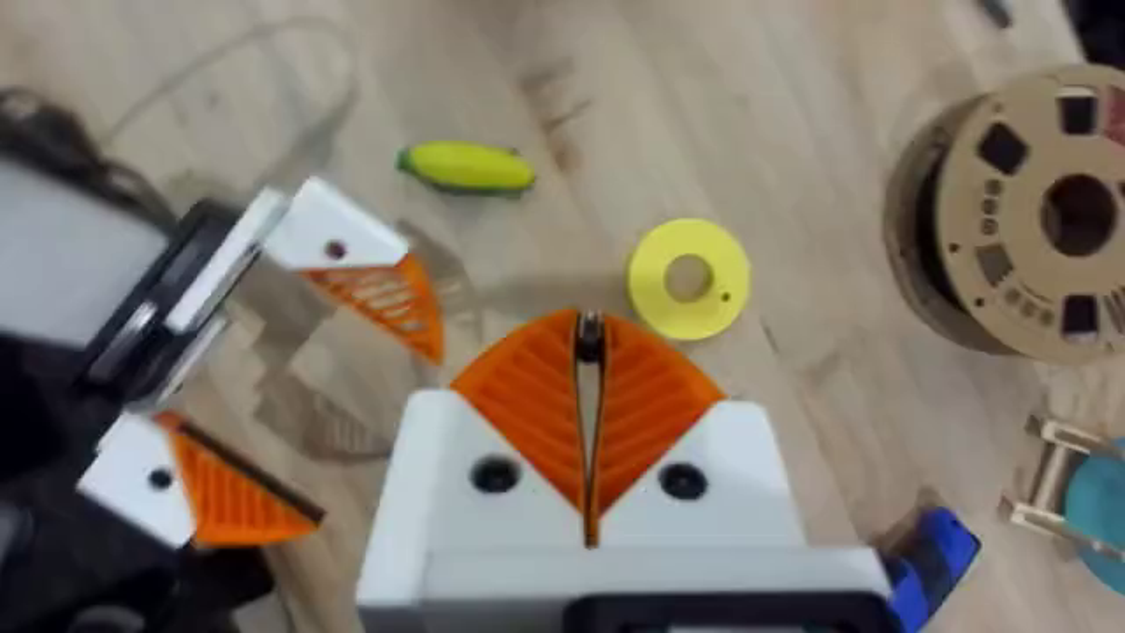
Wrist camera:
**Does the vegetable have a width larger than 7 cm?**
No

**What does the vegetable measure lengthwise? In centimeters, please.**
The longest measurement of the vegetable is around 9.3 cm.

